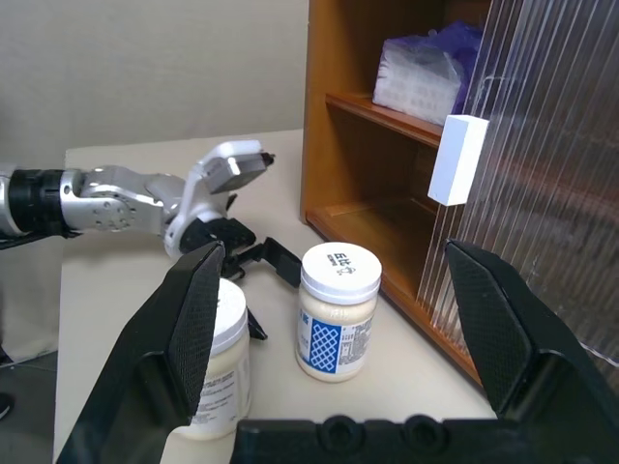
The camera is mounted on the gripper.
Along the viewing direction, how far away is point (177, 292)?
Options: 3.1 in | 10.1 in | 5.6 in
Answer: 3.1 in
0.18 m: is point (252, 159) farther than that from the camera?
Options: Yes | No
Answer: Yes
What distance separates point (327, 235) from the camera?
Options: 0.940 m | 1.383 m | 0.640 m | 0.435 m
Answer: 0.435 m
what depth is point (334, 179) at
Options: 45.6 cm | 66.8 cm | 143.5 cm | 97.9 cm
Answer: 45.6 cm
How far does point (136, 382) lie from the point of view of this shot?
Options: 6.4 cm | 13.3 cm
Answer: 6.4 cm
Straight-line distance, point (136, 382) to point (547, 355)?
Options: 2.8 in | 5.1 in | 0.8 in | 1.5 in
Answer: 2.8 in
